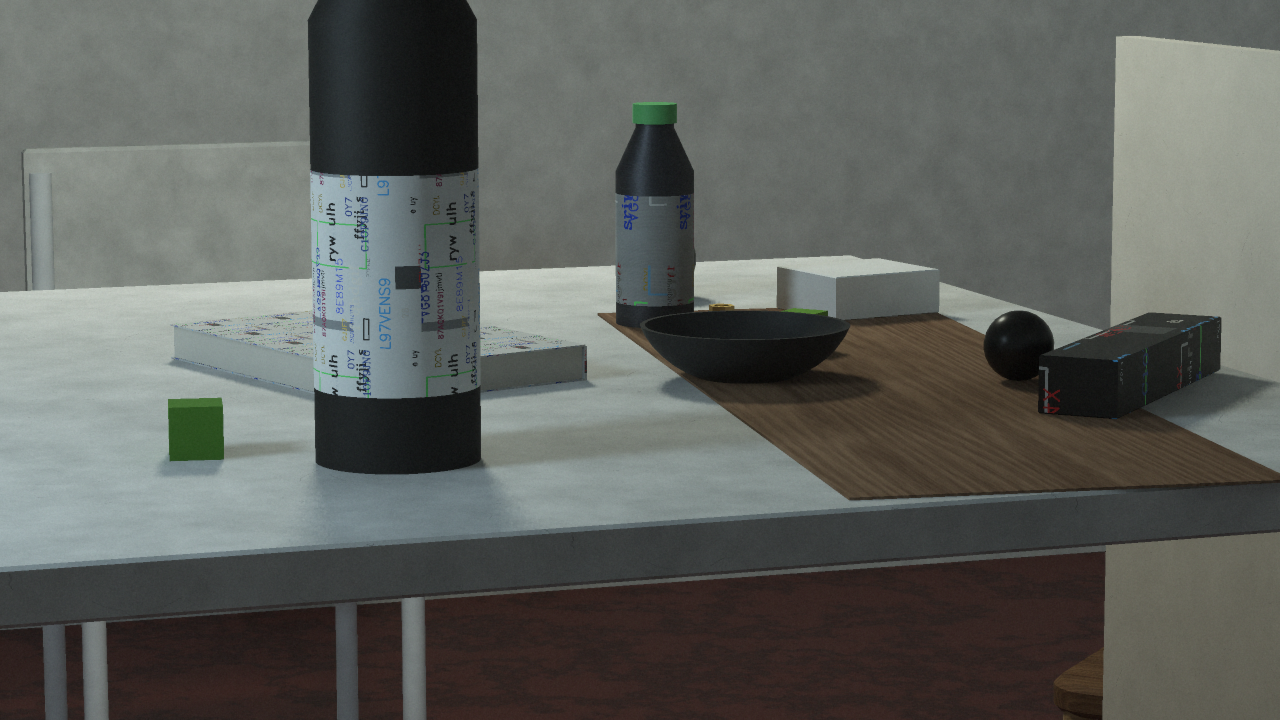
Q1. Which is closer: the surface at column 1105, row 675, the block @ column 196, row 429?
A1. the block @ column 196, row 429

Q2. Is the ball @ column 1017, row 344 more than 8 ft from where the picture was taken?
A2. no

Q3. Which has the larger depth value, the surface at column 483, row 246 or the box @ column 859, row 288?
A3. the surface at column 483, row 246

